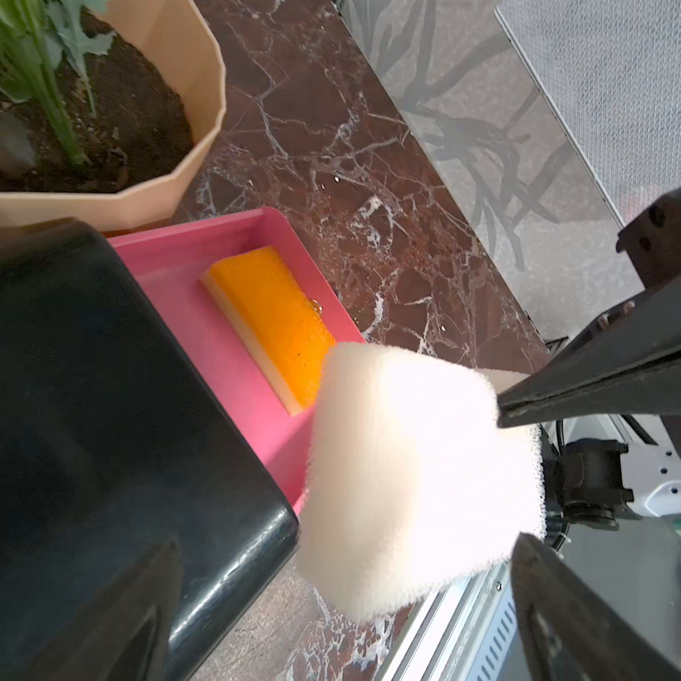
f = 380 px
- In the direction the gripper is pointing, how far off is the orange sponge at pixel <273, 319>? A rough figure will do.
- around 0.20 m
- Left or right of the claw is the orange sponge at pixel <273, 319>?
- left
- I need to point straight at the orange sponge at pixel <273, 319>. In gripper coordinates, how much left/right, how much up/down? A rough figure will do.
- left: 0.05 m, down: 0.03 m
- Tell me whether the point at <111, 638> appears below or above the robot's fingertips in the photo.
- below
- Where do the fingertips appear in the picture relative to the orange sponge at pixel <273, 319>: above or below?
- below
